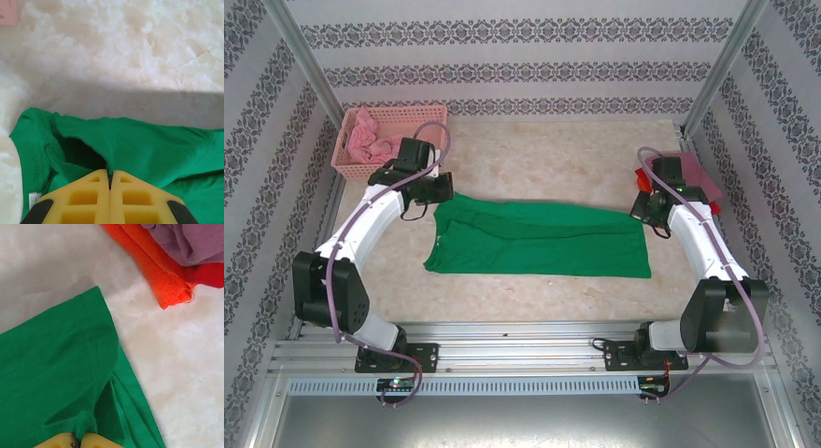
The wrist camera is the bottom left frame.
**How far into the scene is the spot at pixel <142, 250>, counting from the camera (millimeters)? Just the number.**
199

**Estimate how far from the lens the spot at pixel <45, 262> is. Answer in millimeters. Just the number.**
219

**Please tell me the depth of the spot at pixel <172, 261> as seen from the camera. Answer in millimeters. Just the number.**
182

**So how far away from us is the spot at pixel <54, 401> in this picture (millimeters)? Just the number.**
209

**Depth reading at the spot at pixel <1, 323> (millimeters)? Just the number.**
217

